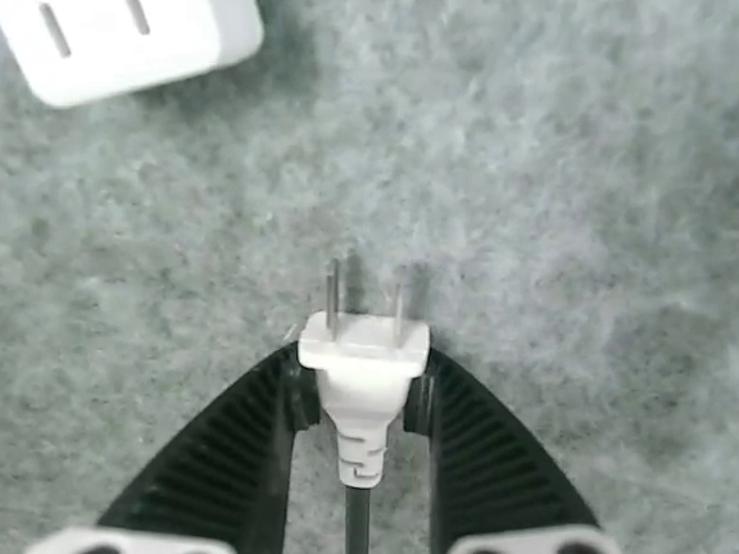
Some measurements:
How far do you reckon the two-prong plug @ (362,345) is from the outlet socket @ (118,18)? roughly 6.5 cm
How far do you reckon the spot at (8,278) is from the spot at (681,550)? roughly 16.5 cm
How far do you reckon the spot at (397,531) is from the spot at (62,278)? roughly 9.6 cm
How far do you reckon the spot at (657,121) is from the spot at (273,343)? roughly 8.3 cm
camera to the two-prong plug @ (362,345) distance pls roughly 10.9 cm
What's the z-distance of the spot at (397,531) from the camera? roughly 14.4 cm
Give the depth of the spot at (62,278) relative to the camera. roughly 11.6 cm
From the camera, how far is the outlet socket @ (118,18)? roughly 7.4 cm
